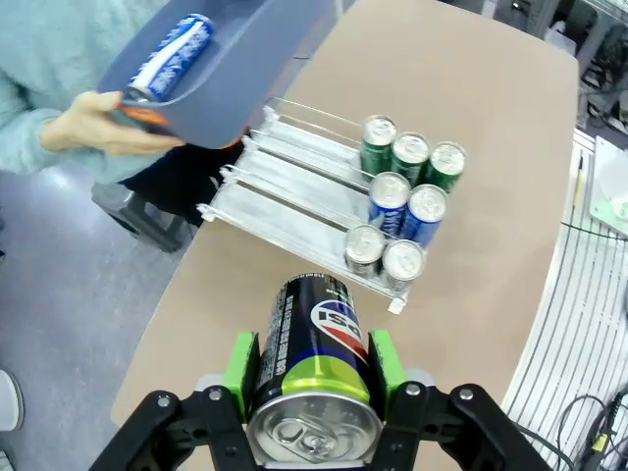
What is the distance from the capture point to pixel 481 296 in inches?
20.47

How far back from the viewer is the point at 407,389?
102 mm

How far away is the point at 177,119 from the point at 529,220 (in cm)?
56.9

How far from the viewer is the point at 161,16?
16.03 inches

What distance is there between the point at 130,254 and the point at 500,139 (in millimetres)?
1671

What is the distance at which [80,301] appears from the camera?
1573 millimetres

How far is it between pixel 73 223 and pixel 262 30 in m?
1.957

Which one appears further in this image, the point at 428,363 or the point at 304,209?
the point at 304,209

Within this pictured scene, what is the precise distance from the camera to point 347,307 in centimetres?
16.9

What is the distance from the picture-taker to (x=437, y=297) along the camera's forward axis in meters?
0.530

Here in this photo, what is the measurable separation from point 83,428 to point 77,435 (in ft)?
0.259

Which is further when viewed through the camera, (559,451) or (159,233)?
(159,233)

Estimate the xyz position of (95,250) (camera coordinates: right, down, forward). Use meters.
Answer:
(-1.185, 0.069, 1.654)

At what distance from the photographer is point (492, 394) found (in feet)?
1.544

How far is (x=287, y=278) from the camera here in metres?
0.570

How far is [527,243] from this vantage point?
0.532m

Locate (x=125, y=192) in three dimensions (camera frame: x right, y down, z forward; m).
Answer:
(-0.751, -0.179, 1.252)

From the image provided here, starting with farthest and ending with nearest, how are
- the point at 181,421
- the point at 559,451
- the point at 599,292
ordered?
the point at 599,292 > the point at 559,451 > the point at 181,421

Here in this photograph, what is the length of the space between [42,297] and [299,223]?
6.264 ft

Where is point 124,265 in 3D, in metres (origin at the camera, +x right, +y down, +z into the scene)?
(-0.965, 0.139, 1.605)

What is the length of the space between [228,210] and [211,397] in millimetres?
541

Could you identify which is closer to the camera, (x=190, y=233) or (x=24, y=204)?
(x=190, y=233)

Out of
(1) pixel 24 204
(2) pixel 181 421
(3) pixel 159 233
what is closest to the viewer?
(2) pixel 181 421
